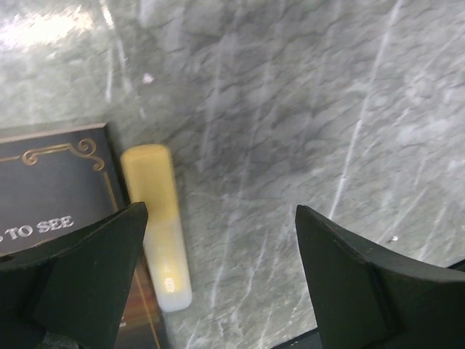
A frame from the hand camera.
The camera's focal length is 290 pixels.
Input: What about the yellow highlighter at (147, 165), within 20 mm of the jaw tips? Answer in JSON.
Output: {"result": false}
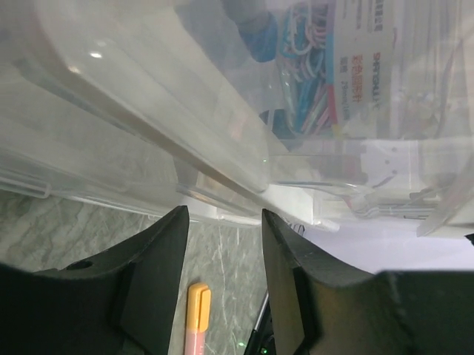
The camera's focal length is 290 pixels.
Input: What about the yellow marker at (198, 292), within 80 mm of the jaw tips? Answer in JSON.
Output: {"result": false}
